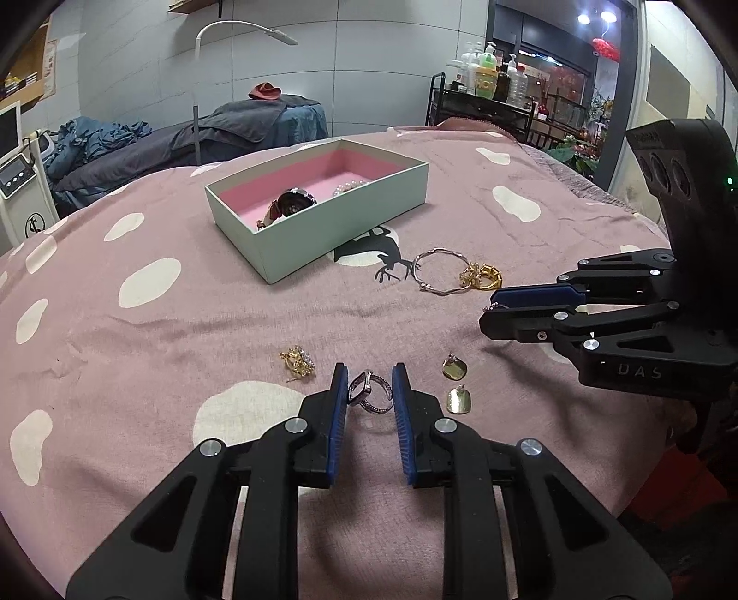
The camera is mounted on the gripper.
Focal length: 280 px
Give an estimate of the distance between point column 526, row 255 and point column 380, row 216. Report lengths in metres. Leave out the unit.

0.143

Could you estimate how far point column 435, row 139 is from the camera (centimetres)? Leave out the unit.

47.1

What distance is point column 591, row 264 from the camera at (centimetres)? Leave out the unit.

14.0

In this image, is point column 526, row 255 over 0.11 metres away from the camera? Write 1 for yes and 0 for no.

1

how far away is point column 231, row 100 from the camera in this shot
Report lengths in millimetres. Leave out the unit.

1178

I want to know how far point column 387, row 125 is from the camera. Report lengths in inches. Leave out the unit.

49.9

